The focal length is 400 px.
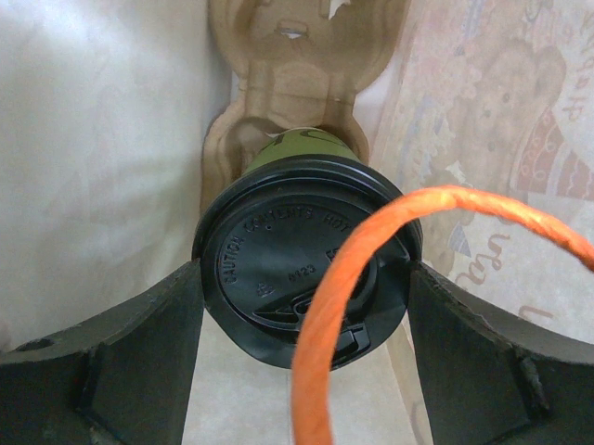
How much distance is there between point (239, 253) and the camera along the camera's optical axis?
5.46 inches

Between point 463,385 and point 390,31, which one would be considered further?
point 390,31

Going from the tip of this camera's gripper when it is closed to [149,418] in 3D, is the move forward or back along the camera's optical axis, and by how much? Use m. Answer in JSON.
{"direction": "back", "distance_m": 0.056}

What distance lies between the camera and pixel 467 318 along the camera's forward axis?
0.090m

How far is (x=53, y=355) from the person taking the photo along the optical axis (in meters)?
0.064

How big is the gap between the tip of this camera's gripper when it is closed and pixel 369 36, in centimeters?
15.8

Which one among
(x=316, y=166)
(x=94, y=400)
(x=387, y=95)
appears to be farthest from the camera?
(x=387, y=95)

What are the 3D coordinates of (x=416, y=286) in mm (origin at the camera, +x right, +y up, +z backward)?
(38, -21, -128)

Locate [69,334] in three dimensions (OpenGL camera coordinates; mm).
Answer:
(-46, -23, -82)

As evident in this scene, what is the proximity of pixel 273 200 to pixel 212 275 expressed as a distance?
0.036m

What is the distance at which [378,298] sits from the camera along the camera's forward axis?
0.139 m

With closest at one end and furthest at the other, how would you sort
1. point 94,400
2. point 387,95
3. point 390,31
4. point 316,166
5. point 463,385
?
point 94,400 < point 463,385 < point 316,166 < point 390,31 < point 387,95

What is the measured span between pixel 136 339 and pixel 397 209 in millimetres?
82

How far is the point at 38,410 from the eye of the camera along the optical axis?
58mm

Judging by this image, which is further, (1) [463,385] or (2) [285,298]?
(2) [285,298]

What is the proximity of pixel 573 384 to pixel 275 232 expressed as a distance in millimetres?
96

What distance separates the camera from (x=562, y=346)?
7.2 cm

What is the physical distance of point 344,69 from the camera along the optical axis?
0.245 metres

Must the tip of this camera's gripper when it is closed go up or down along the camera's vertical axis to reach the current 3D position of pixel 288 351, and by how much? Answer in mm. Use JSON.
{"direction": "down", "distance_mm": 31}

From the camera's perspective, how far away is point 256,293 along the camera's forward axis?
0.145m

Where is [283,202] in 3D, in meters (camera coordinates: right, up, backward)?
(-0.004, 0.006, -0.130)

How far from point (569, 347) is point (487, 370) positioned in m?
0.015

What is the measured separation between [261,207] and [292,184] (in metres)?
0.013

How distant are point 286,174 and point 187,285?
4.6 centimetres

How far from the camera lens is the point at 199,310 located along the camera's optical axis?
134mm

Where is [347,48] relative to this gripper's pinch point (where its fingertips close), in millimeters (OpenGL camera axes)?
(27, 121, -89)

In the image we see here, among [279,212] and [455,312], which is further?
[279,212]
